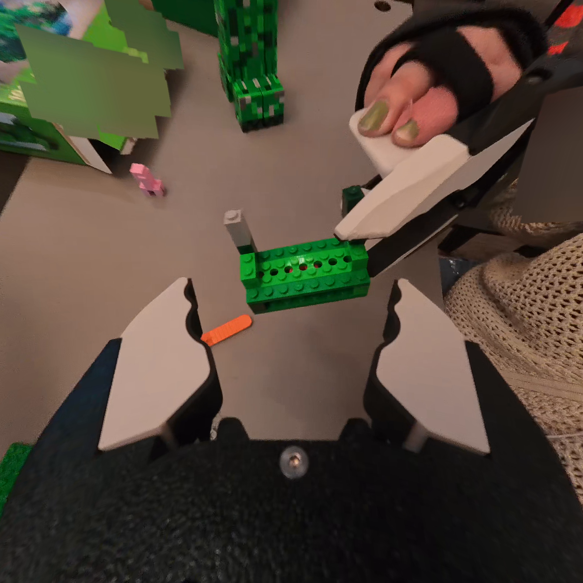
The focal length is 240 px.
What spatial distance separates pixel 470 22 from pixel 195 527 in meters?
0.218

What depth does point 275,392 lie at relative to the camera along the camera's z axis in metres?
0.270

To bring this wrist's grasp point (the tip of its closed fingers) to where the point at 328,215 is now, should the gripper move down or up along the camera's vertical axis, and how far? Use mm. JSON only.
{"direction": "up", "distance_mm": 98}

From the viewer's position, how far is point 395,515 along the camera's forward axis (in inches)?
1.68

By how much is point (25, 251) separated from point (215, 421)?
0.980ft

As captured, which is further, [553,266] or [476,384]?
[553,266]

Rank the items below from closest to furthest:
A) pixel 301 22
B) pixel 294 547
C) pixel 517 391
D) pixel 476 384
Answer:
pixel 294 547 → pixel 476 384 → pixel 517 391 → pixel 301 22

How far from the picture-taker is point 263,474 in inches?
1.87

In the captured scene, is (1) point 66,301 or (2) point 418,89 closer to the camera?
(2) point 418,89

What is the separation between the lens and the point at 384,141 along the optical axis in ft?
0.363

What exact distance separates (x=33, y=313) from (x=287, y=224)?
0.309 meters

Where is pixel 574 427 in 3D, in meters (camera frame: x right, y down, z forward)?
(0.249, 0.120, 0.216)

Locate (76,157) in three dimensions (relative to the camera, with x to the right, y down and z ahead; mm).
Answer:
(-276, -172, 314)

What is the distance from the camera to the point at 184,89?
38.7cm

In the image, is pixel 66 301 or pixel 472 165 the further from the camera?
pixel 66 301

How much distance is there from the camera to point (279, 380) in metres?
0.274

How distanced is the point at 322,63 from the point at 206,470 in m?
0.592

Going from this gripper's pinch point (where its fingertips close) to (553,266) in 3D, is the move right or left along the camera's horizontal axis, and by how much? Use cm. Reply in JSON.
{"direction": "right", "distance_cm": 26.7}

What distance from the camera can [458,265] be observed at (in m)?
0.486

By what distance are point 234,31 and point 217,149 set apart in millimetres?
127

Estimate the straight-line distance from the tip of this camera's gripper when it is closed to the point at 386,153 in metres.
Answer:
0.075

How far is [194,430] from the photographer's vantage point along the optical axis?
0.225 ft

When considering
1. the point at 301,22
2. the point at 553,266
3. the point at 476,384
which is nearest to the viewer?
the point at 476,384

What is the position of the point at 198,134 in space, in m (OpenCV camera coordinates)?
(-0.138, -0.234, 0.364)

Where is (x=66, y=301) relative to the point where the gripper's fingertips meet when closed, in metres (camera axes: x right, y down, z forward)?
(-0.254, 0.021, 0.132)

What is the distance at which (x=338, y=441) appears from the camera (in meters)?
0.053

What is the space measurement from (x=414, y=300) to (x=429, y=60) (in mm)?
100
